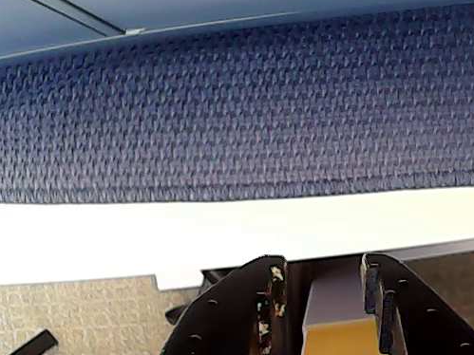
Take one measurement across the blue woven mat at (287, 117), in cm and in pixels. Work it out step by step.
True size ≈ 7.1 cm
Edge pixels: (282, 24), (292, 196)
Apparent size = √((292 - 282)² + (196 - 24)²) = 172 px
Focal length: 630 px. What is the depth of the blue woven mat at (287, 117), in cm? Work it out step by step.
Distance from the camera = focal length × true size / apparent size = 630 × 7.1 / 172 = 26.0 cm
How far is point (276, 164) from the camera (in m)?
0.259
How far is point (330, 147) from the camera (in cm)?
25.8
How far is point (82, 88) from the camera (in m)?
0.257
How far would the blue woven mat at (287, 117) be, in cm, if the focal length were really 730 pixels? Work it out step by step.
Distance from the camera = focal length × true size / apparent size = 730 × 7.1 / 172 = 30.1 cm
